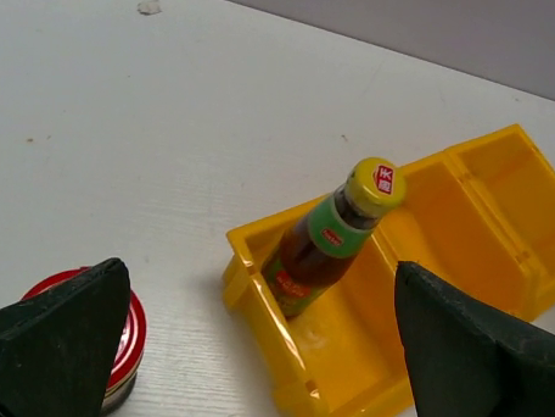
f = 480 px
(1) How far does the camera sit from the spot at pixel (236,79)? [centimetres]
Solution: 53.2 centimetres
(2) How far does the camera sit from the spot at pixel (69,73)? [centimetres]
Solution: 47.0 centimetres
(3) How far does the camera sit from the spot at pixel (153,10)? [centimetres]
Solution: 54.5 centimetres
